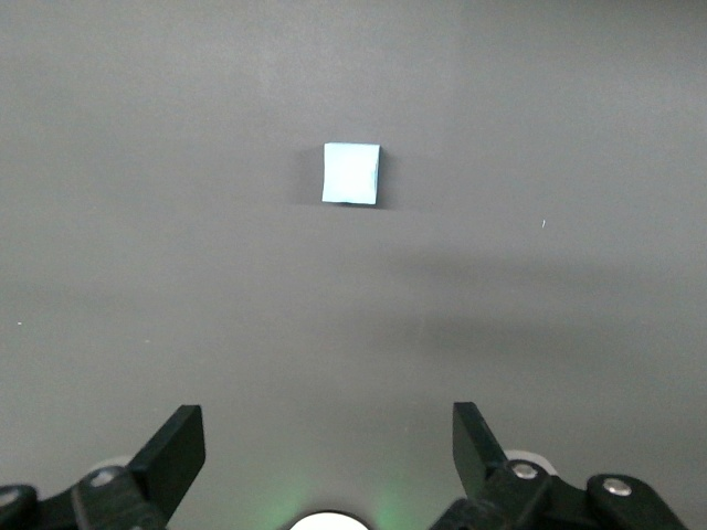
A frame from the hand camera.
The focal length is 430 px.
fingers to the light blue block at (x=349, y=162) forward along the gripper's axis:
35.0 centimetres
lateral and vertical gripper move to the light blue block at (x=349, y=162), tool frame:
right: 0.1 centimetres, up: 15.7 centimetres
